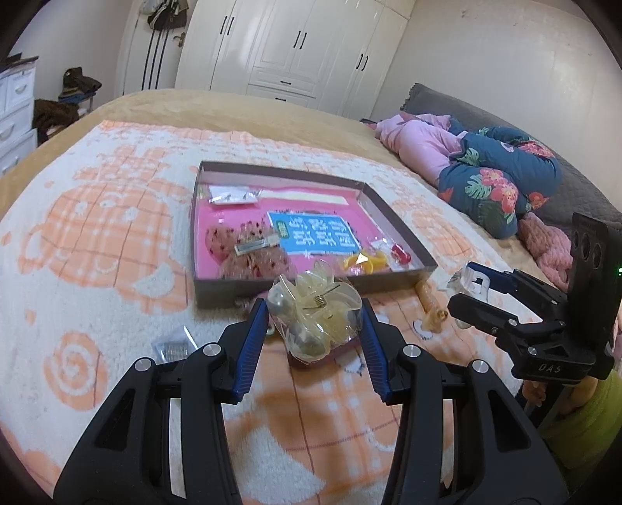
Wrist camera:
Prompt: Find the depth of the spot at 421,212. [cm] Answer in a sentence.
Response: The distance from the camera to the spot at 421,212 is 52.4 cm.

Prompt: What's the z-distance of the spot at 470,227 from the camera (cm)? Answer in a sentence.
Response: The camera is separated from the spot at 470,227 by 59.6 cm.

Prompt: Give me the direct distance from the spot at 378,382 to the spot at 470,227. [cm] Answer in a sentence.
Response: In the real scene, the spot at 378,382 and the spot at 470,227 are separated by 70.2 cm, point to point.

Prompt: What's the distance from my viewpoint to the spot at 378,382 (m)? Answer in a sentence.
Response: The camera sees the spot at 378,382 at a depth of 0.070 m.

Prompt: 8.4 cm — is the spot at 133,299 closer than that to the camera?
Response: No.

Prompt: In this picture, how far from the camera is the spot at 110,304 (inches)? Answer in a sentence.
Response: Along the camera's viewing axis, the spot at 110,304 is 5.8 in out.

